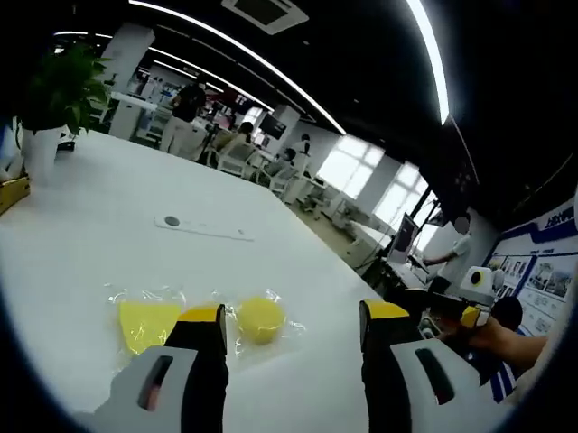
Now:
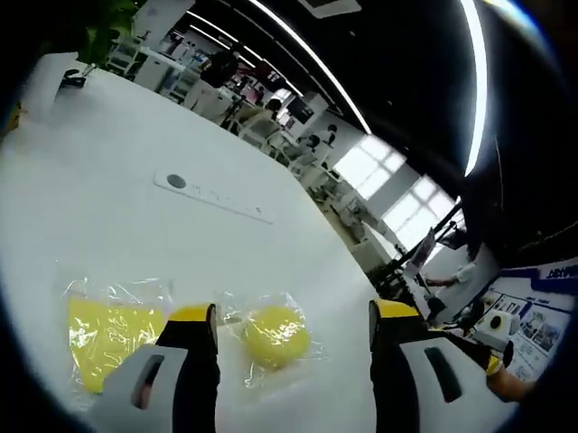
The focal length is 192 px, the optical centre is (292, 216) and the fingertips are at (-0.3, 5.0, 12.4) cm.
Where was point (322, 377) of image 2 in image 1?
[306, 351]
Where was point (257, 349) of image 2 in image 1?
[245, 329]
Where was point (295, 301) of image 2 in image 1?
[276, 294]
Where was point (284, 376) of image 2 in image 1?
[269, 350]
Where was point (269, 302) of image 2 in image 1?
[254, 295]
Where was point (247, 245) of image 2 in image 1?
[234, 260]
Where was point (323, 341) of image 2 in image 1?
[306, 324]
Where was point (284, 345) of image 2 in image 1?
[268, 326]
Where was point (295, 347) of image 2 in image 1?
[278, 327]
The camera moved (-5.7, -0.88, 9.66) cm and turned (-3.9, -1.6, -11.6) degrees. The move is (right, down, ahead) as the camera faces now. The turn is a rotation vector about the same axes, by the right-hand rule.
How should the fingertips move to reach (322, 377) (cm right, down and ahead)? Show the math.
In image 1: (306, 351)
Lens distortion: too large to triangulate
Depth ~ 20.5 cm
Right of the camera ~ 4.4 cm
Down from the camera ~ 23.7 cm
From the fingertips = (right, down, depth) - fingertips = (4.4, 23.7, 20.5) - (-0.3, 5.0, 12.4) = (4.7, 18.7, 8.1) cm
If I closed now, would that point be between the fingertips? no
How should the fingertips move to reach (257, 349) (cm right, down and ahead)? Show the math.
In image 1: (245, 329)
Lens distortion: too large to triangulate
Depth ~ 16.8 cm
Right of the camera ~ -3.8 cm
Down from the camera ~ 14.4 cm
From the fingertips = (right, down, depth) - fingertips = (-3.8, 14.4, 16.8) - (-0.3, 5.0, 12.4) = (-3.5, 9.4, 4.4) cm
If I closed now, would that point be between the fingertips? no
